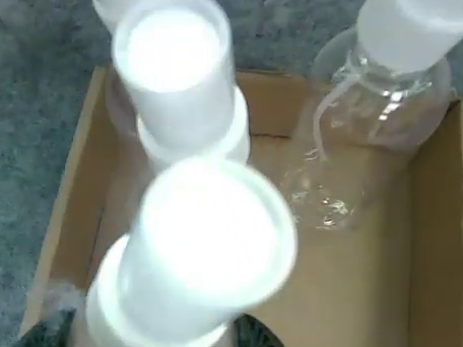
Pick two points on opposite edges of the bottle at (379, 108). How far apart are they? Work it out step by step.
Real size ~ 3.6 cm
Opposite edges: (312, 85), (434, 128)
Size in pixels = sqrt((434 - 312)**2 + (128 - 85)**2) = 129 px
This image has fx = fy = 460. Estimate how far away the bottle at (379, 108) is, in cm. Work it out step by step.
Depth = focal length * real size / size in pixels = 460 * 3.6 / 129 = 12.8 cm
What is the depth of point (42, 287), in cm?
16.9
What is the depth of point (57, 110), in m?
0.244
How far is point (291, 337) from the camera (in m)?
0.194
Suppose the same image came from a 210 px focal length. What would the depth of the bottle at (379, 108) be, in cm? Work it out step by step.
Depth = focal length * real size / size in pixels = 210 * 3.6 / 129 = 5.9 cm
